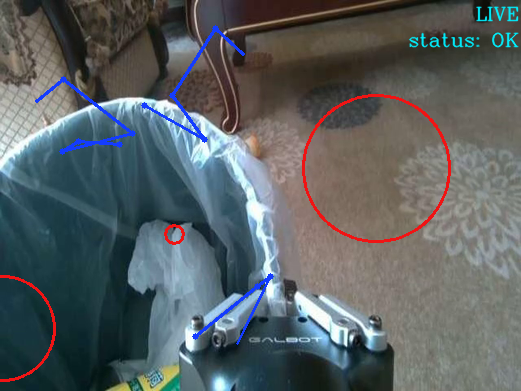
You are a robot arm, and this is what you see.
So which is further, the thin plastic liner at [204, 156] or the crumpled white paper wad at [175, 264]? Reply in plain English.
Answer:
Out of the thin plastic liner at [204, 156] and the crumpled white paper wad at [175, 264], the one further from the camera is the crumpled white paper wad.
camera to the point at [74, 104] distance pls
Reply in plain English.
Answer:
The point at [74, 104] has a depth from the camera of 0.896 m.
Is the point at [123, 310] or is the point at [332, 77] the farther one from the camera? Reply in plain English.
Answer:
Out of the point at [123, 310] and the point at [332, 77], the one further from the camera is the point at [332, 77].
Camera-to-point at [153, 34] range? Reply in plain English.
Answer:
By my estimate, the point at [153, 34] is 1.535 m from the camera.
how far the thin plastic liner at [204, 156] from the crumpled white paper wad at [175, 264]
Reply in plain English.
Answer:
Straight-line distance, the thin plastic liner at [204, 156] to the crumpled white paper wad at [175, 264]: 0.090 m.
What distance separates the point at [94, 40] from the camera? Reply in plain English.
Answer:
Measured from the camera, the point at [94, 40] is 0.919 m away.
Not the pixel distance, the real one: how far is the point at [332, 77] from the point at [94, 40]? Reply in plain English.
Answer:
Taking depth into account, the point at [332, 77] and the point at [94, 40] are 1.031 m apart.
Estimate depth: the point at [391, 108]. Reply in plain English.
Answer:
In this image, the depth of the point at [391, 108] is roughly 1.060 m.
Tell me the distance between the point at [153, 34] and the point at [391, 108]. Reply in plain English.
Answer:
The straight-line distance between the point at [153, 34] and the point at [391, 108] is 1.330 m.
